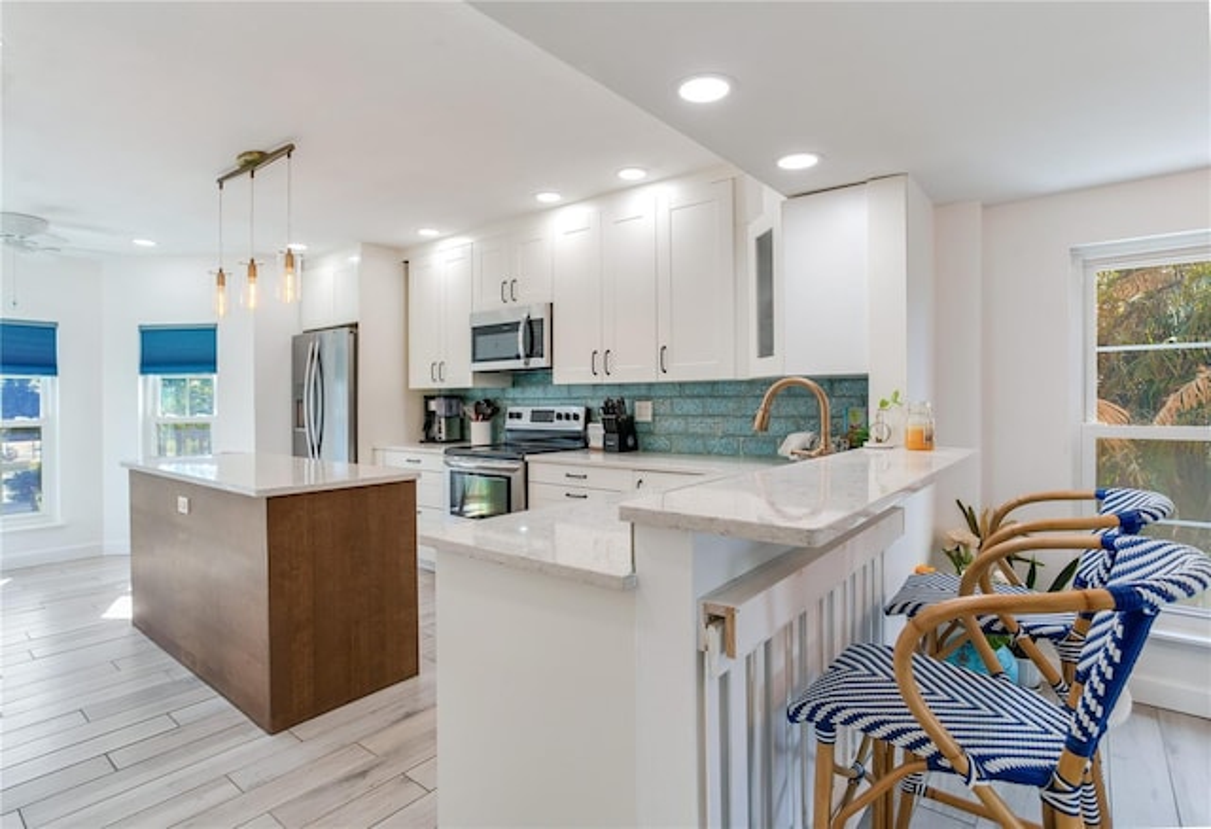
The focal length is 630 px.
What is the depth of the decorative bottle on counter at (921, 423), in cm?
219.3
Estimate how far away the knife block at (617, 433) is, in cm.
395.9
